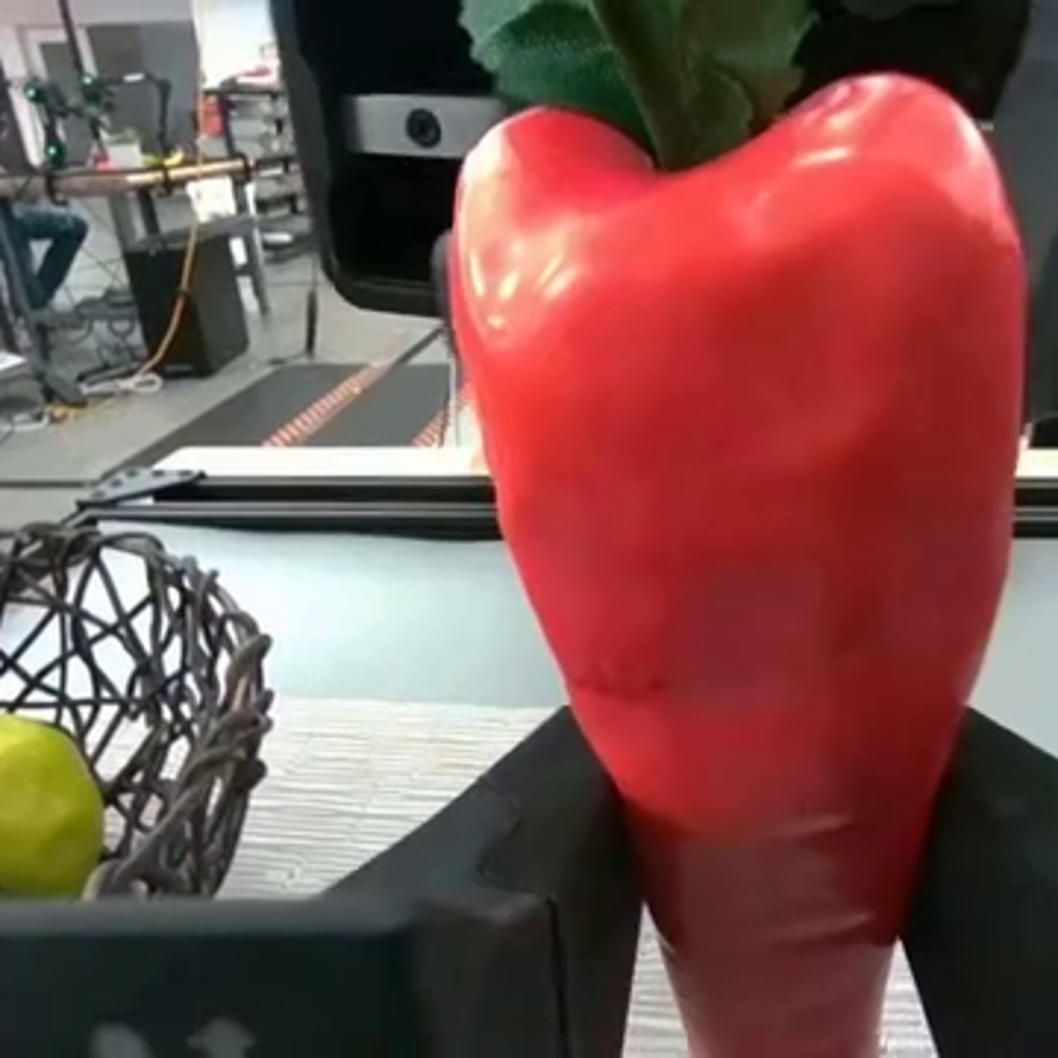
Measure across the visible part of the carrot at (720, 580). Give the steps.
Physical size: about 3.5 cm
Edges: (530, 598), (1010, 553)
Size in pixels = sqrt((1010 - 530)^2 + (598 - 553)^2) = 482 px
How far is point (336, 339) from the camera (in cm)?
422.6
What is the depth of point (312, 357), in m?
3.979
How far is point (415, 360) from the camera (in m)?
3.892
